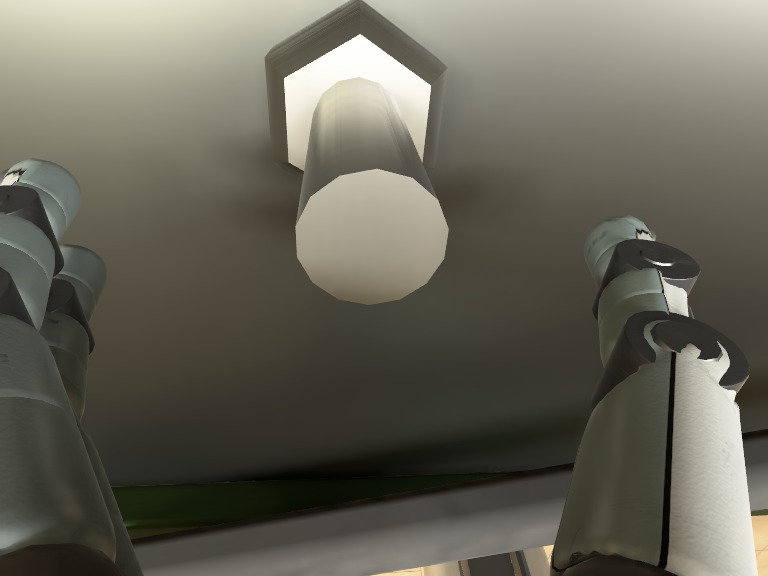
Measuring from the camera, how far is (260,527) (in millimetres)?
262

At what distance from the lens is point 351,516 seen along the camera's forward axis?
0.26 metres

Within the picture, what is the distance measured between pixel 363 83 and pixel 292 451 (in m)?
0.24

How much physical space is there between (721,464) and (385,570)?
23.7cm

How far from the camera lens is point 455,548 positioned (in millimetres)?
247

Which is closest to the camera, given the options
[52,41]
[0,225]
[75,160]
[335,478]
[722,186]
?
[0,225]

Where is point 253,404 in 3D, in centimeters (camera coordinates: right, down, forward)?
(-7.8, 7.0, 27.9)

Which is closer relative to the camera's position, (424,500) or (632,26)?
(632,26)

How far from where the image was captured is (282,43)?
0.16 metres

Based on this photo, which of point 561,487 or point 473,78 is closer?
point 473,78

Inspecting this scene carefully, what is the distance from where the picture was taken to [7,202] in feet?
0.29

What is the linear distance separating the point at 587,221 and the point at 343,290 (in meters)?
0.17

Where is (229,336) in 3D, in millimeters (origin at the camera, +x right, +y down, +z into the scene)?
(-82, 26, 248)

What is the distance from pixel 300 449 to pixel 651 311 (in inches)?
10.33

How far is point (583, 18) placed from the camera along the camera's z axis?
0.17 metres

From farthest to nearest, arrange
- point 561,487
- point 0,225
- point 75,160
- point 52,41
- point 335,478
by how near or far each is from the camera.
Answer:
point 335,478, point 561,487, point 75,160, point 52,41, point 0,225

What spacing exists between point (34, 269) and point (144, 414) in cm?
22.6

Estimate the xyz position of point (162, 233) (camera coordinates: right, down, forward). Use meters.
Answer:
(-0.100, -0.025, 0.211)

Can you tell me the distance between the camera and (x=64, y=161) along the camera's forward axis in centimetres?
18.9

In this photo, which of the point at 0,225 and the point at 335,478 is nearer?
the point at 0,225

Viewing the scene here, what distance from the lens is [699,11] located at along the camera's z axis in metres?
0.18

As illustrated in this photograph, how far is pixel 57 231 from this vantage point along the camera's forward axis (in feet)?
0.33

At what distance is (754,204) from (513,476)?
0.19 m
